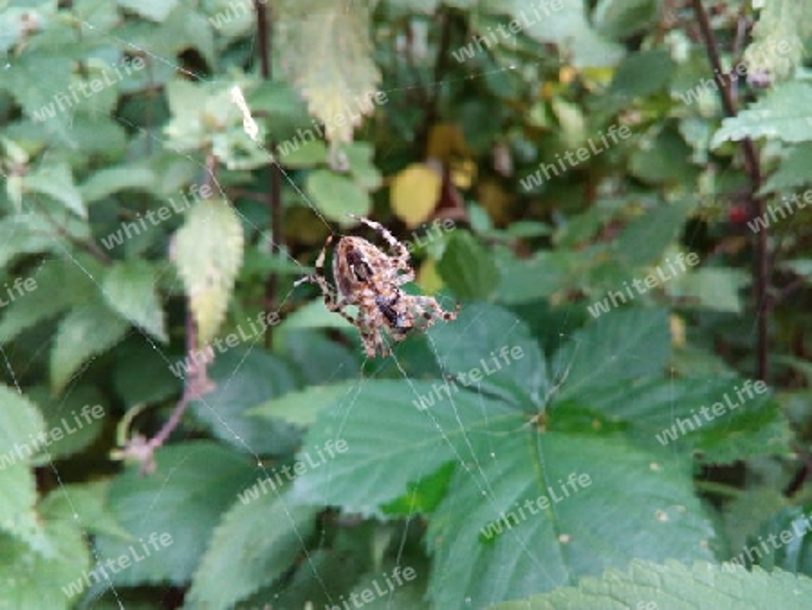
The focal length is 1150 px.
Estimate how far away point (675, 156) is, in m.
0.480
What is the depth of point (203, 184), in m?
0.396
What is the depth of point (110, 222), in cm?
42.0
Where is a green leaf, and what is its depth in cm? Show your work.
Pixel: (688, 417)
Endpoints: (556, 405), (787, 428)
Size in the image = √((787 − 556)² + (428 − 405)²) = 232 px
True size ≈ 7.0 cm
Depth = focal length × true size / size in the image = 1150 × 7.0 / 232 = 34.7 cm
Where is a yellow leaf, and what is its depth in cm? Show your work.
Pixel: (415, 194)
Endpoints: (406, 224), (423, 165)
Size in the image = √((423 − 406)² + (224 − 165)²) = 61 px
True size ≈ 2.8 cm
Depth = focal length × true size / size in the image = 1150 × 2.8 / 61 = 52.8 cm
